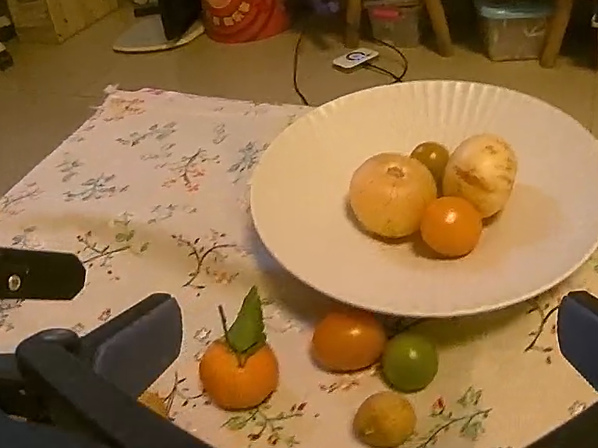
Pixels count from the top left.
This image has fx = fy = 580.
The orange fruit is approximately 3.6 cm in width.
Between the leafed mandarin and the white plate, the lens is nearest to the leafed mandarin.
The distance from the leafed mandarin at pixel (238,371) to the orange fruit at pixel (348,340) is 5.4 cm.
